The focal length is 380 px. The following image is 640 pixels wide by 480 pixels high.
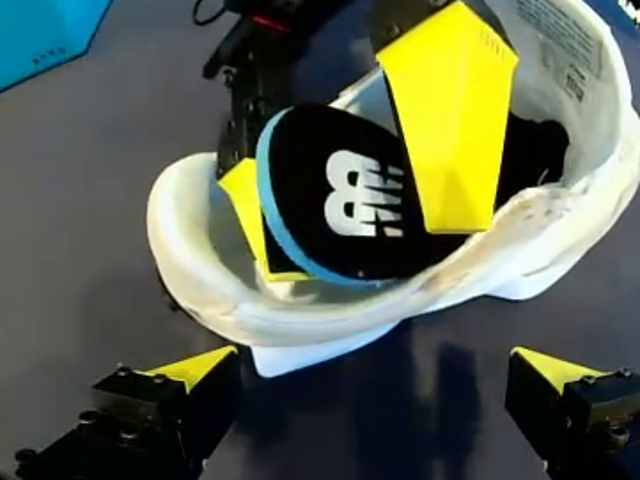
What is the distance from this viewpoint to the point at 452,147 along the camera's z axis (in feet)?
0.204

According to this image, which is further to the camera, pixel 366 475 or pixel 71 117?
pixel 71 117

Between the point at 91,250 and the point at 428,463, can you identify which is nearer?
the point at 428,463

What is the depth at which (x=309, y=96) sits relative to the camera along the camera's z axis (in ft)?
0.842

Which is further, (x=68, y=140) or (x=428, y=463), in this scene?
(x=68, y=140)

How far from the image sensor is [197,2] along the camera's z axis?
1.001 ft

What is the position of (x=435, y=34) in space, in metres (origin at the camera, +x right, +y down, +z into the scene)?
(0.021, -0.040, 0.063)

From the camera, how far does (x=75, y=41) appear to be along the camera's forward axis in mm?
285

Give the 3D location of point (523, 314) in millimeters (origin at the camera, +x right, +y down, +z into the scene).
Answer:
(118, 46, 195)

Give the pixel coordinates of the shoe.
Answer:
(557, 160)

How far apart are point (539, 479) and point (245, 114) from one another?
24.2 centimetres

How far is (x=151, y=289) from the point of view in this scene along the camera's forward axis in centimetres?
21.6

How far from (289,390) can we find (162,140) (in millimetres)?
191

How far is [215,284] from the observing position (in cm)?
10.8

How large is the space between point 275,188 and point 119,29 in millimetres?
366

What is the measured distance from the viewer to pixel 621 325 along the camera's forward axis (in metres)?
0.183

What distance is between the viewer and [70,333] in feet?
0.688

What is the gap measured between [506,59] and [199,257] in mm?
96
